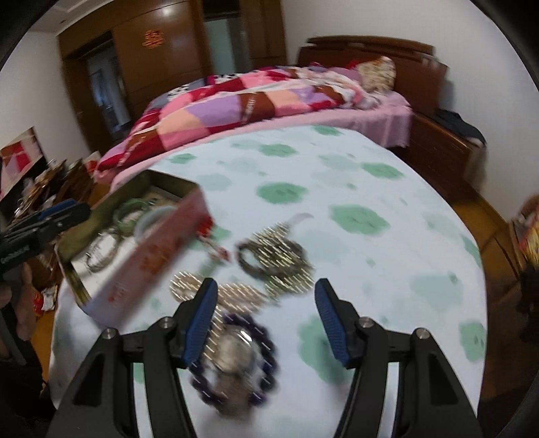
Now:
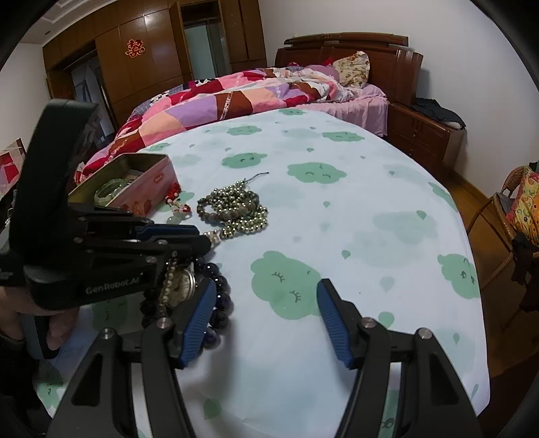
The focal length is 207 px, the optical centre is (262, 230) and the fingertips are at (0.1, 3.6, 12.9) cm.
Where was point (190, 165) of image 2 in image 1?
[221, 191]
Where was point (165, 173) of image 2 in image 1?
[195, 205]
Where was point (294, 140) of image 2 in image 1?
[333, 171]
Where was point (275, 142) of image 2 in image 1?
[313, 171]
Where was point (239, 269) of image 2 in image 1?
[286, 334]
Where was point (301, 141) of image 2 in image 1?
[340, 173]
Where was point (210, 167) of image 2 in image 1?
[244, 197]
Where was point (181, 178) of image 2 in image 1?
[212, 207]
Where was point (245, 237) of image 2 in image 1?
[291, 298]
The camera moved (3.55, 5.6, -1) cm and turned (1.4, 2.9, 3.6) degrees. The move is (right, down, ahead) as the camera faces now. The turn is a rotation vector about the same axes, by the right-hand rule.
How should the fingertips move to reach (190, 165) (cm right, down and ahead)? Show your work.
In image 1: (221, 191)
Lens distortion: too large to triangulate
Depth by eye ≈ 29.9 cm
Right of the camera ≈ -11.3 cm
Down from the camera ≈ -10.0 cm
Offset = (right, down, depth) - fingertips = (-11.3, -10.0, 29.9) - (0.1, 3.6, 12.9) = (-11.4, -13.6, 17.0) cm
Would closing now pinch that exact spot? no
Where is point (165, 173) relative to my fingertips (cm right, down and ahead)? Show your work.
In image 1: (195, 205)
Lens distortion: too large to triangulate
Depth by eye ≈ 23.8 cm
Right of the camera ≈ -12.6 cm
Down from the camera ≈ -7.3 cm
Offset = (right, down, depth) - fingertips = (-12.6, -7.3, 23.8) - (0.1, 3.6, 12.9) = (-12.7, -10.9, 10.9) cm
Would closing now pinch that exact spot? no
